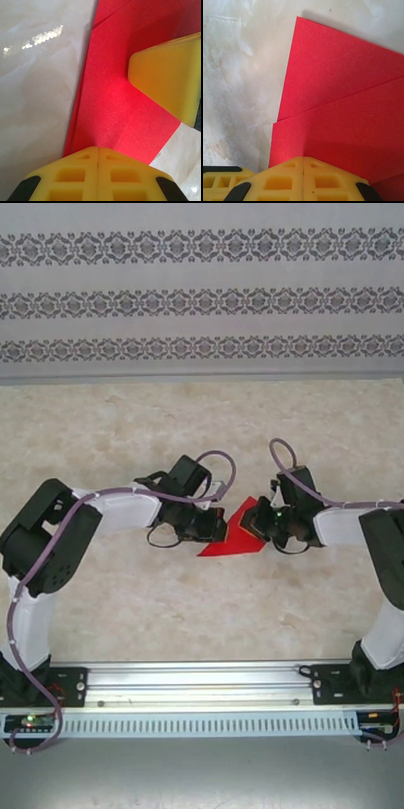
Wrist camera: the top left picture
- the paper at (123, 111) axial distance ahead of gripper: 1.7 cm
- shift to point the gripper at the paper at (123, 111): right: 1.4 cm, then up: 1.6 cm
